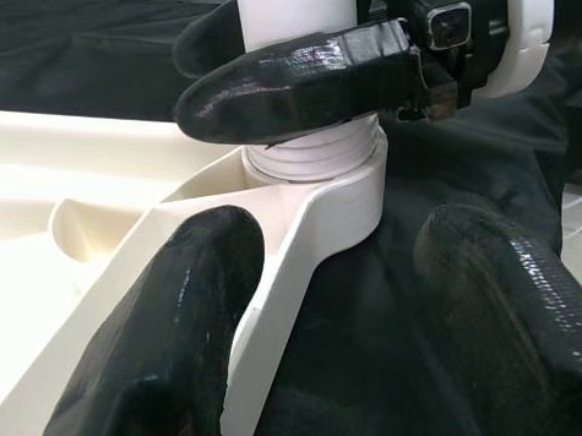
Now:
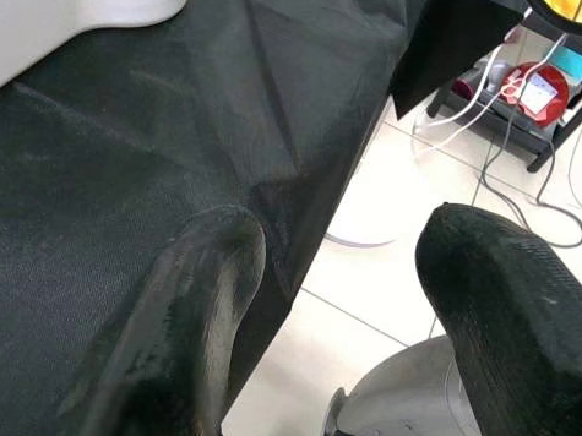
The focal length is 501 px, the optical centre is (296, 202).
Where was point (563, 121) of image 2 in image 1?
out of view
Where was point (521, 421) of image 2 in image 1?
on the gripper
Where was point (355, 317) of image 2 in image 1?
out of view
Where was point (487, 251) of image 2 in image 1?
on the gripper
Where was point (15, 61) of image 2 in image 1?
hidden
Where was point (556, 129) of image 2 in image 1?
out of view
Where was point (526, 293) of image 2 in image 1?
on the gripper
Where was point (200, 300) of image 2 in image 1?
on the gripper
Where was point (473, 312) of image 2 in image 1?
on the gripper
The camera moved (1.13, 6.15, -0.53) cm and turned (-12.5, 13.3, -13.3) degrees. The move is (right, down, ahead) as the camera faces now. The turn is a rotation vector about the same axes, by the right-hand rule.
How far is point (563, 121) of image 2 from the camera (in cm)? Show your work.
Same point in image 1: out of view, so can't triangulate
Depth ≈ 144.7 cm
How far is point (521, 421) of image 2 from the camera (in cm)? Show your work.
Same point in image 1: it moves with the camera, so can't triangulate
Depth ≈ 6.4 cm
